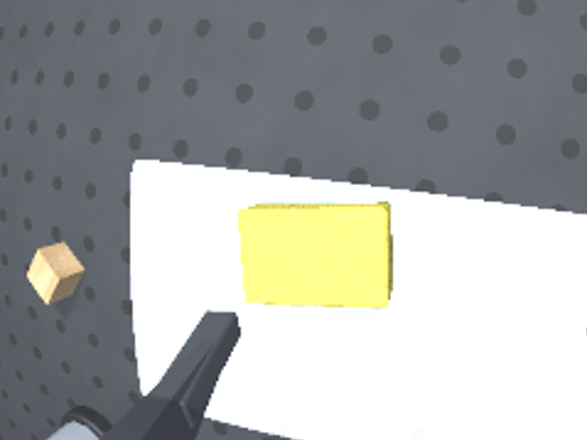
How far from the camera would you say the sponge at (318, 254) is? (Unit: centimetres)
Estimated at 28.5 cm.
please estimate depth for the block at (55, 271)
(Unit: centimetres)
The camera is 37.2 cm from the block at (55, 271).
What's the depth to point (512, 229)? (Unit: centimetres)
28.2 cm from the camera.
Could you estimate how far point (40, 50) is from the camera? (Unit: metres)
0.394 m or so.
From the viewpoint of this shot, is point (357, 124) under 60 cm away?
Yes.
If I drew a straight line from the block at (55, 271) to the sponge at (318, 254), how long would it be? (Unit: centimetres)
25.6 cm
